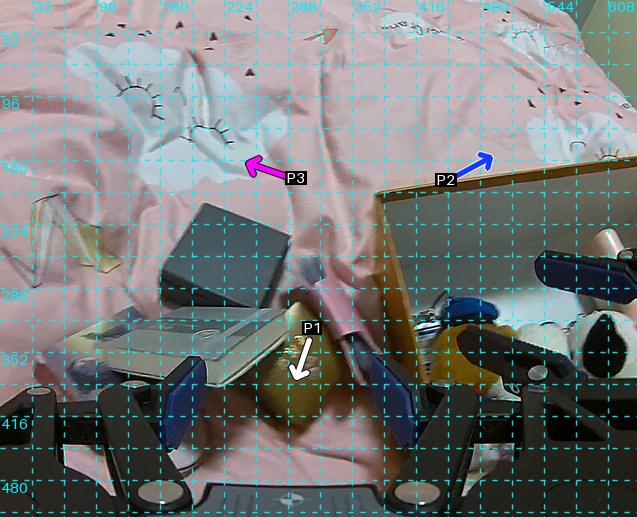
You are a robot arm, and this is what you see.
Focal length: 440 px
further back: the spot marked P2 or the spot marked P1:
the spot marked P2
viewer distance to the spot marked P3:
0.42 meters
